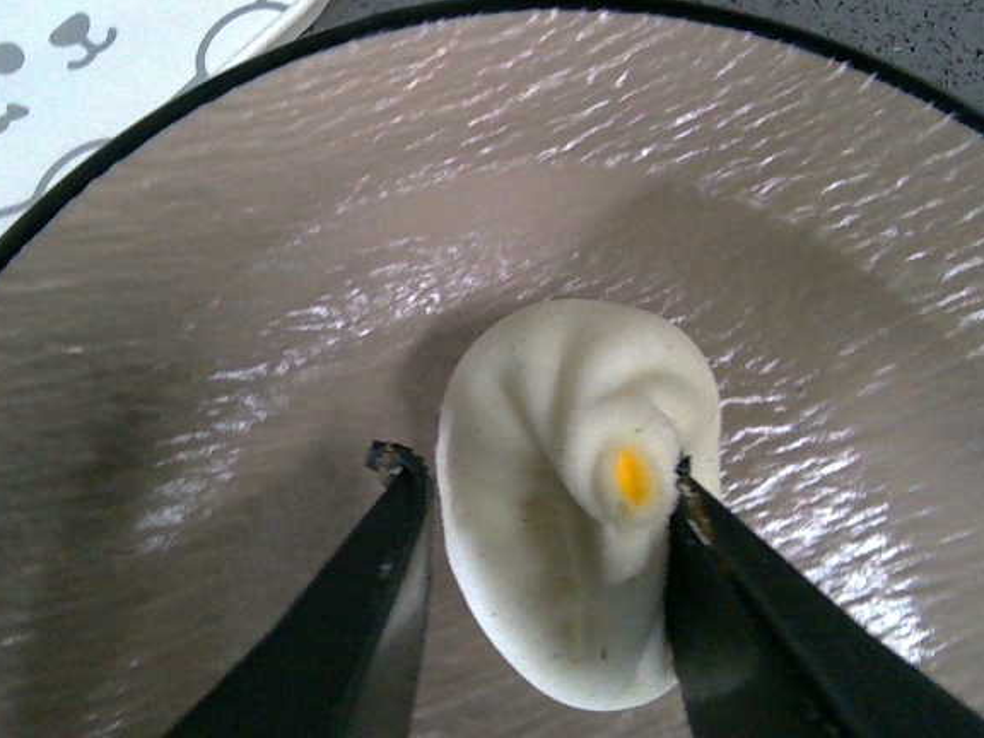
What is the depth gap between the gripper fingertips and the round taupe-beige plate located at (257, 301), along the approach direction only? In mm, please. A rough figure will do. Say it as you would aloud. thirty-two millimetres
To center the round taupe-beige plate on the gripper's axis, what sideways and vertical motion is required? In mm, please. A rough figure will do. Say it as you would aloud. forty-nine millimetres left / ten millimetres up
